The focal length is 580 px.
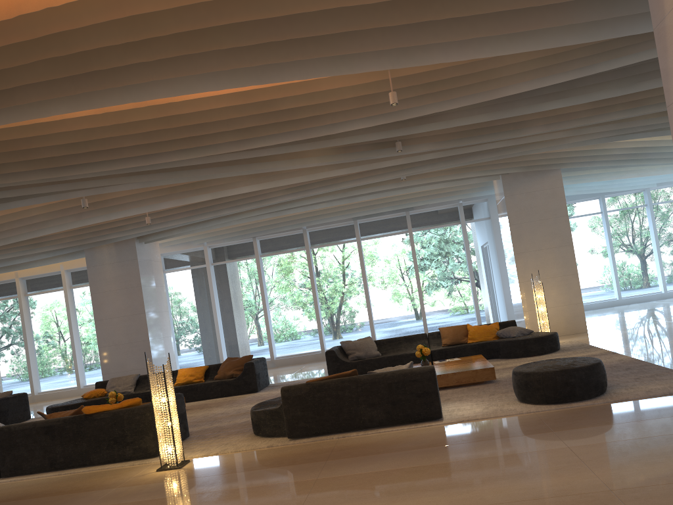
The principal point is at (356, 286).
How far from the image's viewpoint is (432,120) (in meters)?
7.81

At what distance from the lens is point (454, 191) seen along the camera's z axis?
1425 cm

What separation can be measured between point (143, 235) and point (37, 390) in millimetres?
7055

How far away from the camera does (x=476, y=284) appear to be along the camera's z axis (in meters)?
15.2

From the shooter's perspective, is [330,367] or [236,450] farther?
[330,367]

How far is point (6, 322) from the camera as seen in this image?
16541mm

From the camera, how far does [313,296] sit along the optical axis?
1540 centimetres

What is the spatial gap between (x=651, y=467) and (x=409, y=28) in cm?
409

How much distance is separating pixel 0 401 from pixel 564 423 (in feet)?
35.0

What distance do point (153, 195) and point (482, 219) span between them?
8.50 meters

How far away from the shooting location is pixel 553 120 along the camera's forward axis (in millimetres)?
8775

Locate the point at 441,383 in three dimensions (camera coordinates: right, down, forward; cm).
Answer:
(115, 131, 786)

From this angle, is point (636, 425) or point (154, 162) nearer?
point (636, 425)

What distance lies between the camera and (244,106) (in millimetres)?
6913

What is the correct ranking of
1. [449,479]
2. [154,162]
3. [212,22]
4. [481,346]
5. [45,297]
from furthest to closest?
[45,297] → [481,346] → [154,162] → [212,22] → [449,479]

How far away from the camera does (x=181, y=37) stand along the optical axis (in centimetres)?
496

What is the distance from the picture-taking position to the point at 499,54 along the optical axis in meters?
5.62

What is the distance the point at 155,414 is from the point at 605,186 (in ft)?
50.8

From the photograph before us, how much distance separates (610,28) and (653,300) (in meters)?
14.6

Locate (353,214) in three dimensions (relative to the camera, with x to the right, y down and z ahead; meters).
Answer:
(-0.09, -1.80, 14.69)

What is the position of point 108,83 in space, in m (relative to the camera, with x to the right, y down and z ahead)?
(-2.21, -1.80, 5.18)

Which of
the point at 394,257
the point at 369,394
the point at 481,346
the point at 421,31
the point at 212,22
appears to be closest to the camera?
the point at 212,22

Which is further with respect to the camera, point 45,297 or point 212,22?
point 45,297
